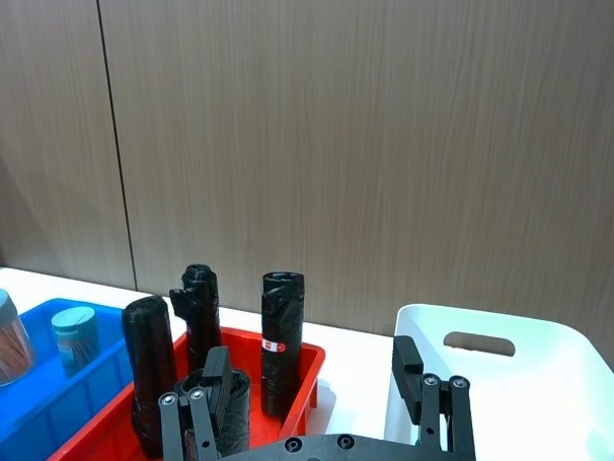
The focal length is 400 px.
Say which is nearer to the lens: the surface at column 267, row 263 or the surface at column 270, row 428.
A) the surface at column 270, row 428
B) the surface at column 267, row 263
A
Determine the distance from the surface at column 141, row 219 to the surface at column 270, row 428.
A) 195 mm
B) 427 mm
B
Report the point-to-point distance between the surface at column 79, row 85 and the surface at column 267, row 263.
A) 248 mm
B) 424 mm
B
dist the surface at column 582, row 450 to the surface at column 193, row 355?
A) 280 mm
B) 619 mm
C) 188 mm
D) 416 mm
D
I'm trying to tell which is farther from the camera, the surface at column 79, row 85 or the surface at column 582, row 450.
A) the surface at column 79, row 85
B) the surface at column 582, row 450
A
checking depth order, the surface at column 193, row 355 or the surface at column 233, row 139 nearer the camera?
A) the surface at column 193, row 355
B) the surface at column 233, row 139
A
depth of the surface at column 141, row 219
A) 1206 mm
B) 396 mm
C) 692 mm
C
